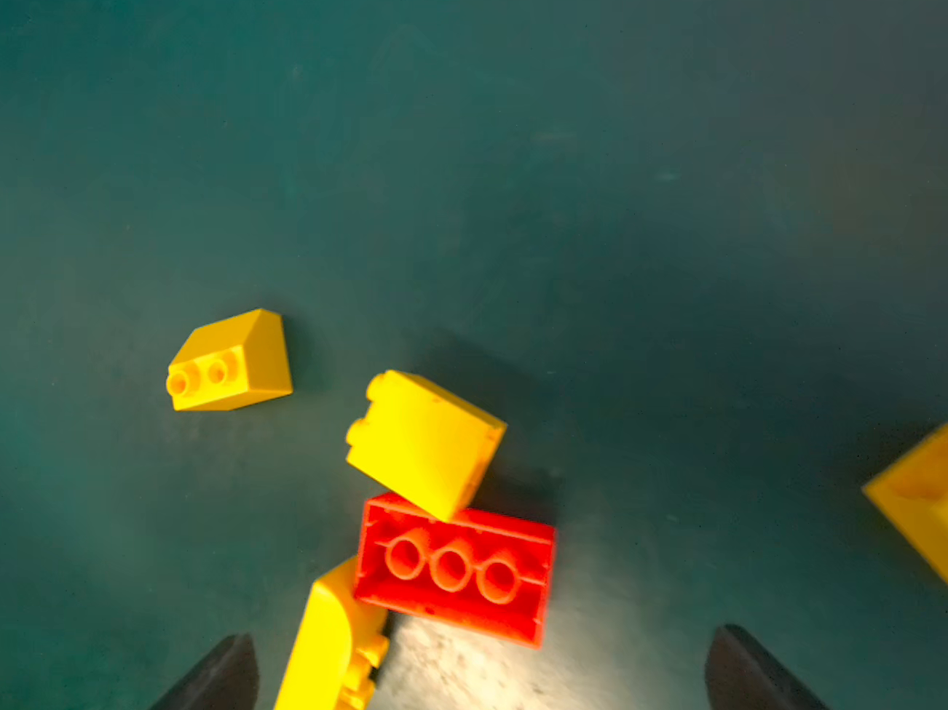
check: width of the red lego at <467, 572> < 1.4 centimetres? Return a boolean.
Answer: false
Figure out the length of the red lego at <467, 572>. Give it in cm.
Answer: 6.1 centimetres
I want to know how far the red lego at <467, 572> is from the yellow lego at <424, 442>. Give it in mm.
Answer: 40 millimetres
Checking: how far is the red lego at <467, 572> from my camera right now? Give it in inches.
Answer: 5.9 inches
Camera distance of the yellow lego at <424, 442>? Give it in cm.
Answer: 15.1 centimetres
